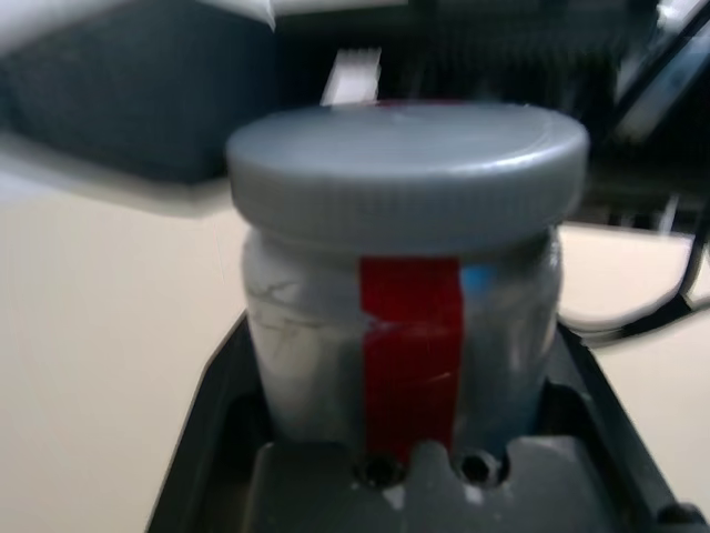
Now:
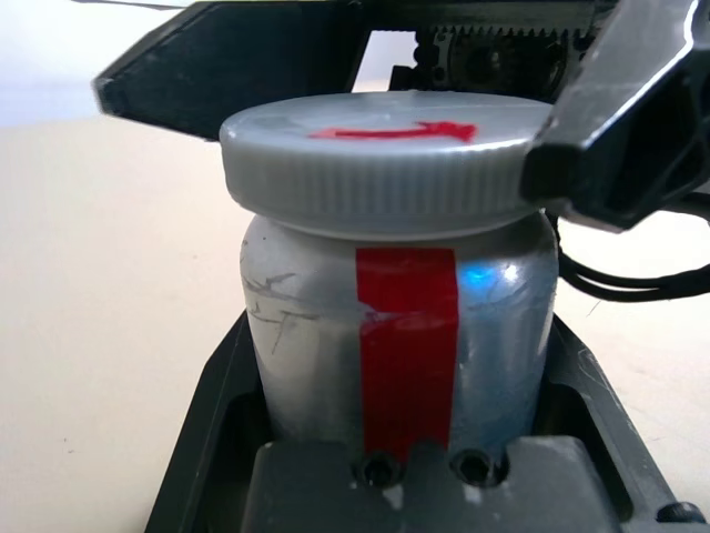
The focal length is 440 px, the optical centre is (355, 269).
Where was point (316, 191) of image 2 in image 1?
moved
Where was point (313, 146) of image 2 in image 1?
moved
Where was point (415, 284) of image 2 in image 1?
moved
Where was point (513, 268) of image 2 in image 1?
moved
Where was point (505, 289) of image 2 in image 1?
moved
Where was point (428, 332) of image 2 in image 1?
moved
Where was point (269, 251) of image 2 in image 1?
moved
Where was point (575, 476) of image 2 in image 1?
on the gripper
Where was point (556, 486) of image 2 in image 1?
on the gripper
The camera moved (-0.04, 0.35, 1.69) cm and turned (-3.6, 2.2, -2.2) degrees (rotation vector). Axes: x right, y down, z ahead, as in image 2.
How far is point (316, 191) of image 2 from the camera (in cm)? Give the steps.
Match in image 1: it moved, so can't triangulate
Depth ≈ 6.2 cm
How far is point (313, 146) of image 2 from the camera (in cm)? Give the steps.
Match in image 1: it moved, so can't triangulate
Depth ≈ 6.0 cm
